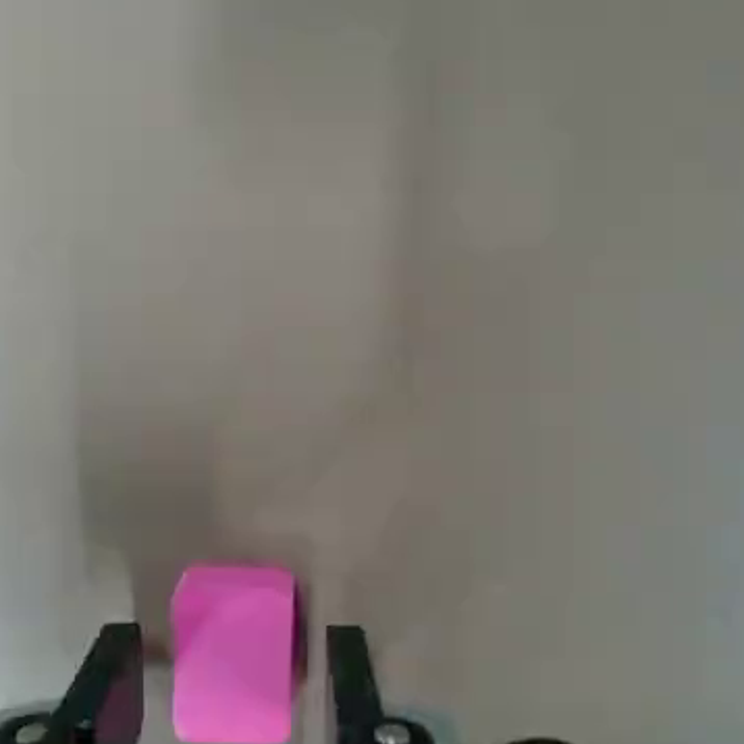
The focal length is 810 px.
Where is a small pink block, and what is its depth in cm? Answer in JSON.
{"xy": [235, 612], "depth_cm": 15.4}
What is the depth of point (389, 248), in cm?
15.1
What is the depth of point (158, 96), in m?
0.148
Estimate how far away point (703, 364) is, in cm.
15.2
